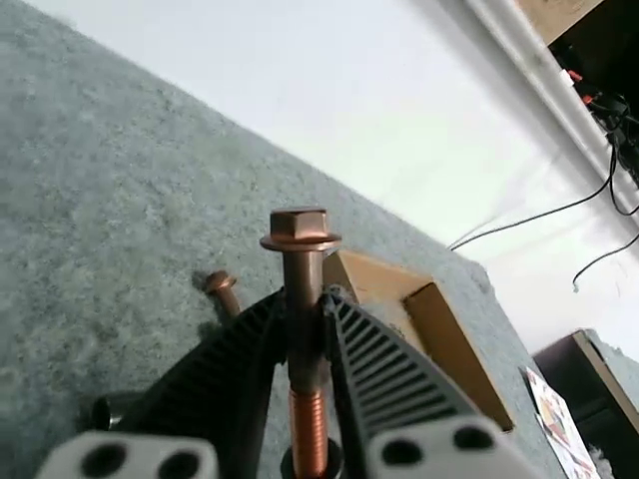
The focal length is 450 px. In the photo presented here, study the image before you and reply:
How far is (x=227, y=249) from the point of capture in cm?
31.8

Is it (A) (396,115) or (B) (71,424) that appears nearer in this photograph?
(B) (71,424)

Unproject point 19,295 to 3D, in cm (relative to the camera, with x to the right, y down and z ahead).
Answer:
(-13.0, 2.4, 19.5)

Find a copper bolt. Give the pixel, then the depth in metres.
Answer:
[301, 300], 0.111 metres

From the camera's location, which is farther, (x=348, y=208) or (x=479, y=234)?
(x=479, y=234)

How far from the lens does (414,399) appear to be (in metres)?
0.08

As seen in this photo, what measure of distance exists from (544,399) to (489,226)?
0.26 metres

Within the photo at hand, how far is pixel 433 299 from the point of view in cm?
44.6

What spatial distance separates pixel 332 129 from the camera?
504 millimetres

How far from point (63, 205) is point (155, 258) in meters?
0.06

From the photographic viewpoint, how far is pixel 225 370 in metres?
0.10

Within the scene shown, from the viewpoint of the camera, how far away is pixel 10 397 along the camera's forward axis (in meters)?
0.17

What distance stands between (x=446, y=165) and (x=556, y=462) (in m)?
0.37

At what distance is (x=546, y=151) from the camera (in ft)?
2.02

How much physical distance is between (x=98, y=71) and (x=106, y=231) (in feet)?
0.55

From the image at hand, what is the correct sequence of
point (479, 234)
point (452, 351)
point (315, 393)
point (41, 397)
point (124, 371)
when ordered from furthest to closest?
point (479, 234), point (452, 351), point (124, 371), point (41, 397), point (315, 393)

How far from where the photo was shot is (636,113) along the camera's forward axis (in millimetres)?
665

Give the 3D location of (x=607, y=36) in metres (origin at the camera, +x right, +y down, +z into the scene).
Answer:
(0.379, -0.270, 0.591)
